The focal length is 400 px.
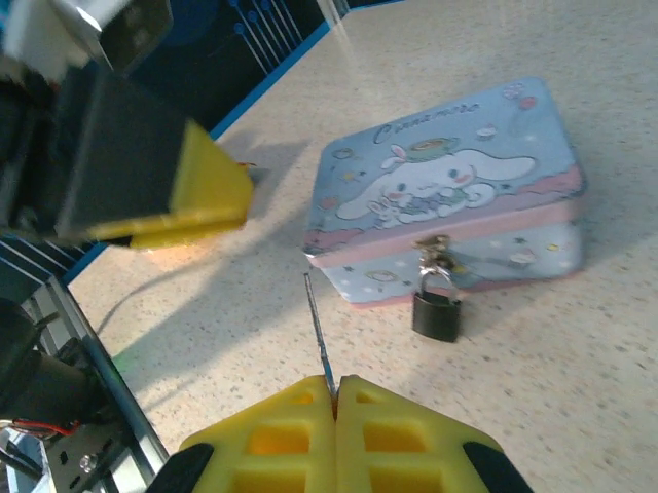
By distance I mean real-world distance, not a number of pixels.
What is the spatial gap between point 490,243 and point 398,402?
0.187 m

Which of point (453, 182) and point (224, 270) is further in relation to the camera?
point (224, 270)

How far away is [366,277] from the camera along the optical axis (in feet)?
0.928

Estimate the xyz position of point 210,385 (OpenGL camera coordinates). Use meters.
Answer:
(-0.102, -0.115, -0.340)

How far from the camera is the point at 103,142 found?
0.135 m

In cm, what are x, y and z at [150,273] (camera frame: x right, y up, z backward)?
(-22.4, -2.9, -50.0)

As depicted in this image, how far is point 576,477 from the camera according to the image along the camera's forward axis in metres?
0.195

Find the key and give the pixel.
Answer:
(318, 330)

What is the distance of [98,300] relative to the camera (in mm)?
517

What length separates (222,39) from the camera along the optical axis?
2.345 feet

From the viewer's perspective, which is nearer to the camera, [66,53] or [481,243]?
[66,53]

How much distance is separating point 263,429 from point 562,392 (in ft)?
0.687

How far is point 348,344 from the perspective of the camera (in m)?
0.304

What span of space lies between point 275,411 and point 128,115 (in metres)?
0.116

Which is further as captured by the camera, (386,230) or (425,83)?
(425,83)

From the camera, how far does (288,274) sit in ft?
1.254

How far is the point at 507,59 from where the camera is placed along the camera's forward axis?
0.441m

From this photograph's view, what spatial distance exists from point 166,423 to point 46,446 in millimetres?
137
